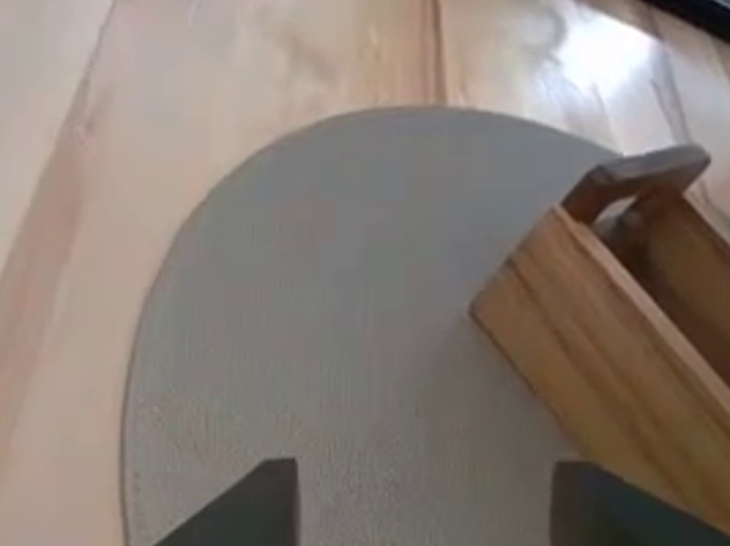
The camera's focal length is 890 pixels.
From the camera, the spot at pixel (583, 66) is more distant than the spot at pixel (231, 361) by 9 inches.
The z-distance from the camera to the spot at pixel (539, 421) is 11 inches.
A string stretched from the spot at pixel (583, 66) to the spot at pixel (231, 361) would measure 12 inches.
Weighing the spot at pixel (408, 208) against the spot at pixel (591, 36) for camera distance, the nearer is the spot at pixel (408, 208).
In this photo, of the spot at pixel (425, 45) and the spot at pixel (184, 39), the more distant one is the spot at pixel (425, 45).
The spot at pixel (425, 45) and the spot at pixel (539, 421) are 8 inches apart.
